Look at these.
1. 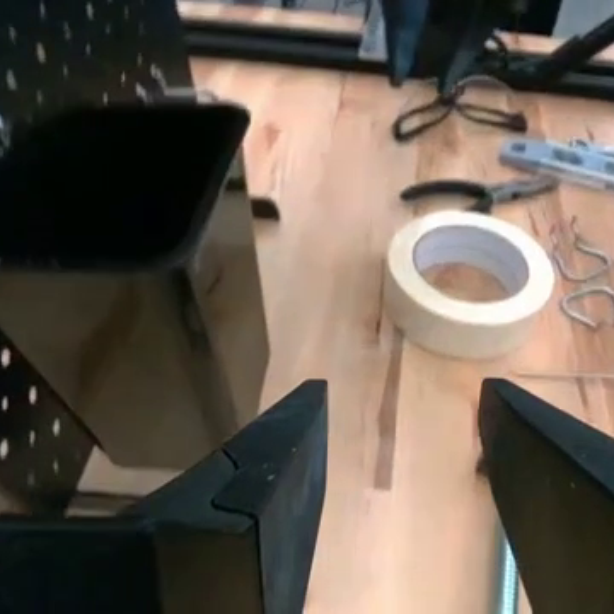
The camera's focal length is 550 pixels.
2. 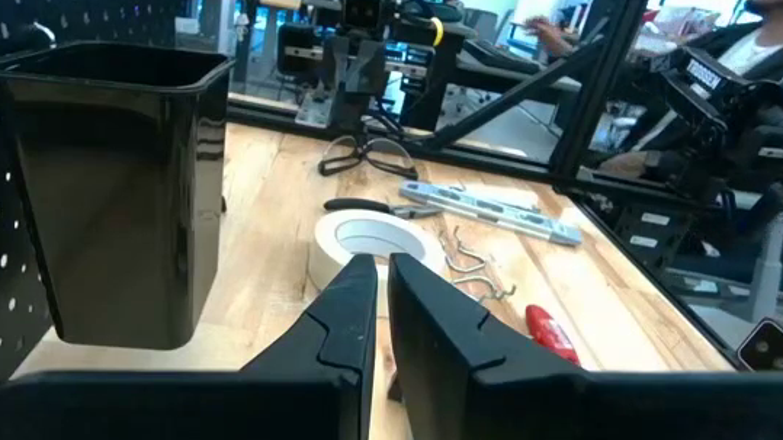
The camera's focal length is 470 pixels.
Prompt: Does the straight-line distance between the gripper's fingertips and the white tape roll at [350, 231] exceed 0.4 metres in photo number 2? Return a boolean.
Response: false

